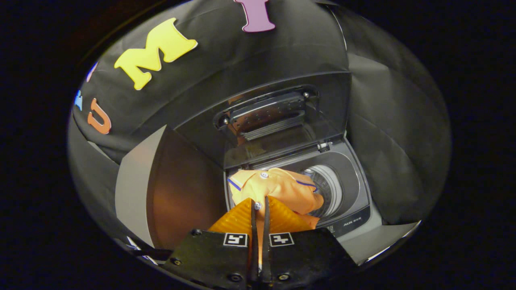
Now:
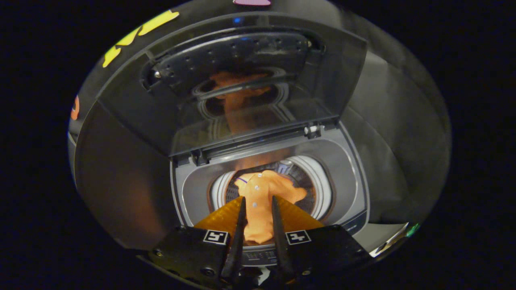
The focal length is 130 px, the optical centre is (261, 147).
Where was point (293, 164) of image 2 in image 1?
[314, 172]
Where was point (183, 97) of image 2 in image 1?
[240, 133]
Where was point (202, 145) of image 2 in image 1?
[248, 160]
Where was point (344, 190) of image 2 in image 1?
[350, 189]
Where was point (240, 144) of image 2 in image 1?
[274, 159]
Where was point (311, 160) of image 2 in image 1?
[326, 167]
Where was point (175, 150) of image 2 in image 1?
[226, 164]
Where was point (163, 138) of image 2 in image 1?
[219, 157]
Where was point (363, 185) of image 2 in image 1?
[365, 186]
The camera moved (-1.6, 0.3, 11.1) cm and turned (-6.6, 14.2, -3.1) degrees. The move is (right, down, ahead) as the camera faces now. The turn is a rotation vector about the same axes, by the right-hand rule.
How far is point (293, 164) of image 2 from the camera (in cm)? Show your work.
Same point in image 1: (314, 172)
Lens distortion: too large to triangulate
Estimated depth: about 28.4 cm
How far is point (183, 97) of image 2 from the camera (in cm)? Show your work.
Same point in image 1: (240, 133)
Lens distortion: too large to triangulate
Estimated depth: about 12.6 cm
